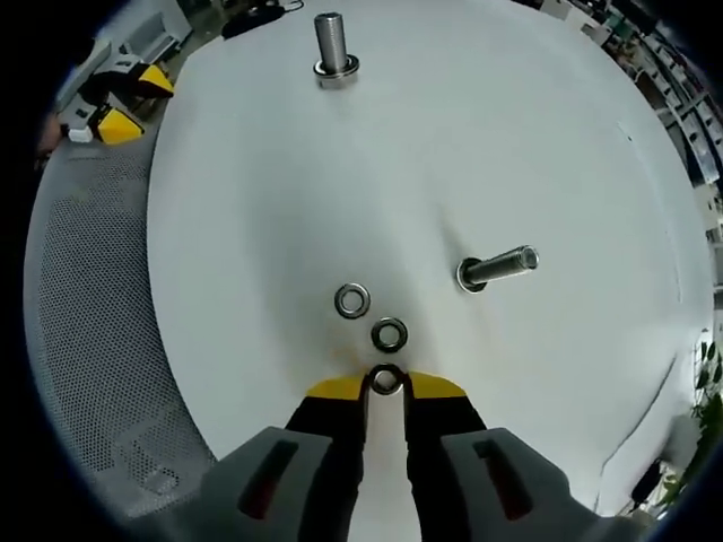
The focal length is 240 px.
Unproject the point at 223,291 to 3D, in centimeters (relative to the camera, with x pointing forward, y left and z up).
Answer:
(13.2, 9.8, -1.4)

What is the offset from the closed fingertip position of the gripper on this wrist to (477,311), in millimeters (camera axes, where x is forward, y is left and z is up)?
(0, -48, 32)

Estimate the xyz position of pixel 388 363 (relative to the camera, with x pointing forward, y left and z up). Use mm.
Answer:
(125, -7, -52)

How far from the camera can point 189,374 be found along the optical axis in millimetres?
124

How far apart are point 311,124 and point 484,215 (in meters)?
0.136

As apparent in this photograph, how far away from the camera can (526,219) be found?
0.135 metres

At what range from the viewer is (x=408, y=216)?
13.6 centimetres

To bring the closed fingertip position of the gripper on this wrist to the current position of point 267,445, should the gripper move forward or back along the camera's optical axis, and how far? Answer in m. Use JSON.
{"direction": "back", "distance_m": 0.080}

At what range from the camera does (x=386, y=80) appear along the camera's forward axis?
0.153 meters

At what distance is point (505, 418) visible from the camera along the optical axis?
118mm

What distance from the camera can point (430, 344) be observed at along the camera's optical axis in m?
0.126

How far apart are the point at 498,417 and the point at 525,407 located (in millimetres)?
22

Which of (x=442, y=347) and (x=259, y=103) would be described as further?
(x=259, y=103)

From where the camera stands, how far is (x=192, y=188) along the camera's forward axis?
0.472 feet

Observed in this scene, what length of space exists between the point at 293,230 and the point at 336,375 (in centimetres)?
8.8

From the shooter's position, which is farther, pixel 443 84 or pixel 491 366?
pixel 443 84

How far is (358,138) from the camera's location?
14.4cm

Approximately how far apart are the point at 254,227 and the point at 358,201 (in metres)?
0.068

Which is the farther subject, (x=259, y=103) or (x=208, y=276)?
(x=259, y=103)

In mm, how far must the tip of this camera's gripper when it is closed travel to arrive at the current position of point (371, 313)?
34

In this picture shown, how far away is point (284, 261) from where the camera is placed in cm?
13.4

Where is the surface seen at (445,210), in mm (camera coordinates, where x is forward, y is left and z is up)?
(136, -42, 36)

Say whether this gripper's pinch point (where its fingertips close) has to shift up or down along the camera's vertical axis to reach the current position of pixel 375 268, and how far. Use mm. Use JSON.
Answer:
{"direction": "up", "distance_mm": 56}

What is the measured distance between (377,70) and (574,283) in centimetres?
23.5

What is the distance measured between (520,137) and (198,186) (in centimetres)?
26.1
